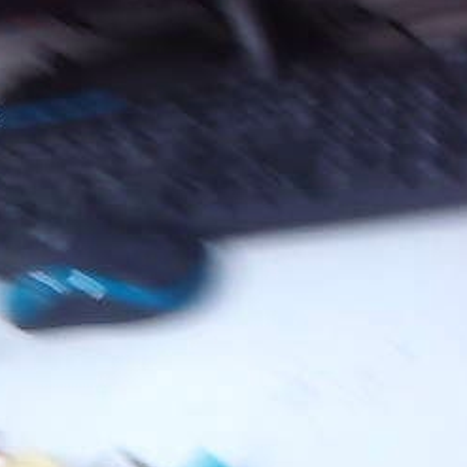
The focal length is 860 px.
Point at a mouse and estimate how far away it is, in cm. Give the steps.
Location: (101, 271)
Opposite edges: (9, 280), (207, 263)
Apparent size = sqrt((207 - 9)^2 + (280 - 263)^2) = 199 px
Real size ≈ 8.5 cm
Depth = focal length * real size / apparent size = 860 * 8.5 / 199 = 36.7 cm
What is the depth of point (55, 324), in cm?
37.3
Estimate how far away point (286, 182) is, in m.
0.396
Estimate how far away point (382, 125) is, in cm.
40.7
